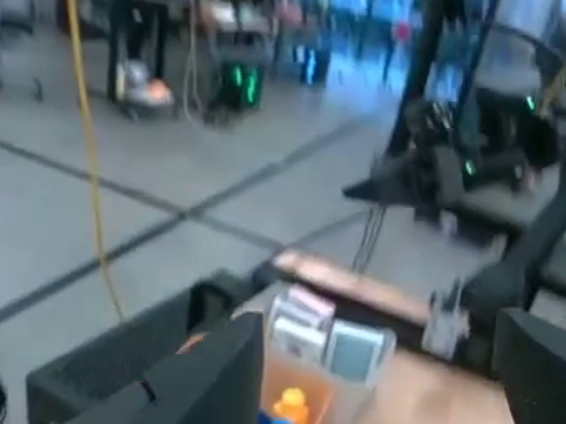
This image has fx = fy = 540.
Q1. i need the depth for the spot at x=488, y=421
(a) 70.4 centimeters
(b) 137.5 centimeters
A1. a

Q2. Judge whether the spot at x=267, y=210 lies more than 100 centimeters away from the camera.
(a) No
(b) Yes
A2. b

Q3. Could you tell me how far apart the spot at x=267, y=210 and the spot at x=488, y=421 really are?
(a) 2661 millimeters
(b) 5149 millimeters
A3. a

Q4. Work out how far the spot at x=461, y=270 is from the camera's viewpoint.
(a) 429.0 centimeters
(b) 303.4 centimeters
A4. b

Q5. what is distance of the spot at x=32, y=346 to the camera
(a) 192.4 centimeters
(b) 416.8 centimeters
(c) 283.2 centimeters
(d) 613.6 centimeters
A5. a

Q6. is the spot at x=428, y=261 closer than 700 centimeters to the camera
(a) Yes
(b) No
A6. a

